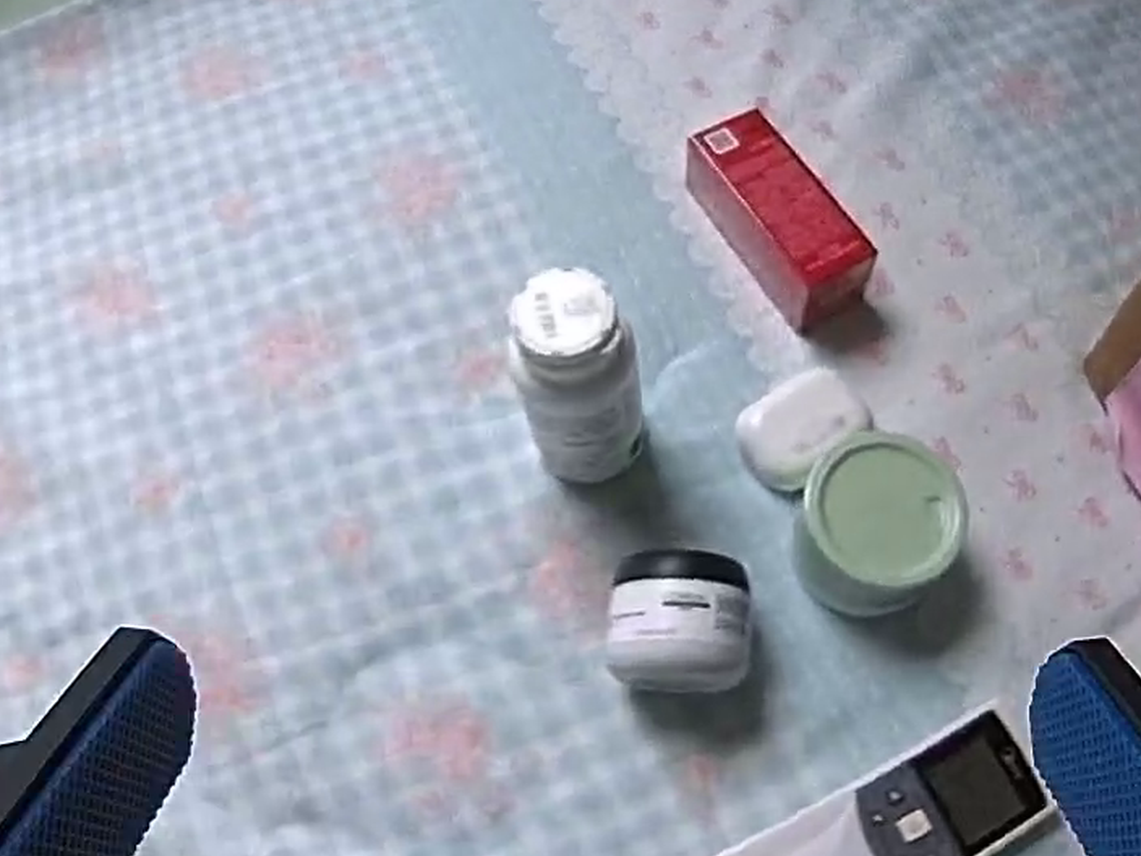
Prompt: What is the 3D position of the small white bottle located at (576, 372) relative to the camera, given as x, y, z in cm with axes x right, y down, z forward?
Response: [-1.5, 0.3, 36.1]

